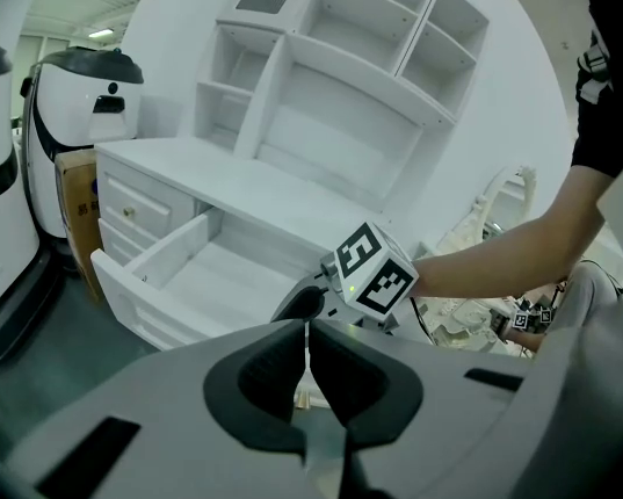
est. distance pixel 173,117 to pixel 183,158 (inches):
22.2
farther-by pixel 368,158 vs pixel 298,196 (inches):
9.5
pixel 183,158 depth estimate (inches):
16.1
pixel 173,117 depth value (inches):
24.2
pixel 193,200 distance from viewpoint (inches):
12.4
pixel 439,193 camera range (inches):
34.7
lens-to-pixel 312,238 distance (inches):
14.2
line length pixel 312,238 to pixel 439,193 (inches):
38.1
